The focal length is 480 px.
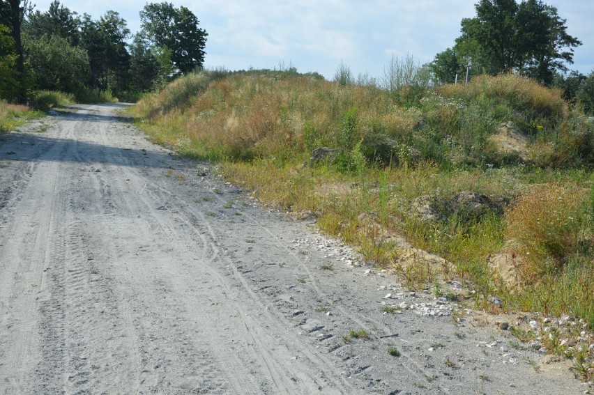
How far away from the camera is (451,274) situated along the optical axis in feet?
19.3

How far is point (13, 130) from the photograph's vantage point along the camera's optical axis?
17.4 metres

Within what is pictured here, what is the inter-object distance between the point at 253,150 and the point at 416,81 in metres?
6.25

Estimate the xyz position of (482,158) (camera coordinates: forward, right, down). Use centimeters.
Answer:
(1212, 466, -98)

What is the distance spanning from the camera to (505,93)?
15.6m

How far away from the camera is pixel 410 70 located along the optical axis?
16.1 metres

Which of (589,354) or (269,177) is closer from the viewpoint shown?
(589,354)

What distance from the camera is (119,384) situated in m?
3.41

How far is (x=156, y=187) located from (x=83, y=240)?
12.3ft

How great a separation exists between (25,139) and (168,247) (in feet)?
38.9

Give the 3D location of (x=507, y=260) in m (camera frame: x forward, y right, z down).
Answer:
(6.29, 2.74, 0.82)

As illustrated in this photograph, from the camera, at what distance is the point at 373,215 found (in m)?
7.78

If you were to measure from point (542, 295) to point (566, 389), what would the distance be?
1.67 metres

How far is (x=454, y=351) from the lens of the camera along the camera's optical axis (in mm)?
4090

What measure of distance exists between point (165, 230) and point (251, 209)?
220cm

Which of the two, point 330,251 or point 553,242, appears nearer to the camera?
point 553,242

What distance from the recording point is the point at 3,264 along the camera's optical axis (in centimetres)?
551

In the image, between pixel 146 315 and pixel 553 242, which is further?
pixel 553 242

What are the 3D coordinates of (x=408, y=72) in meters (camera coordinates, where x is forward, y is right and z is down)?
(16.16, 3.73, -4.21)

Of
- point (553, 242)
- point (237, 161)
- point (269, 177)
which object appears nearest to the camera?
point (553, 242)

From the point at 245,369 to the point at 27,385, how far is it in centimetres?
152

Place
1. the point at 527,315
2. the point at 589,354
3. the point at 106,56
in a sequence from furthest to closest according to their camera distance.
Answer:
the point at 106,56
the point at 527,315
the point at 589,354

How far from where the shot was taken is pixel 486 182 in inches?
353
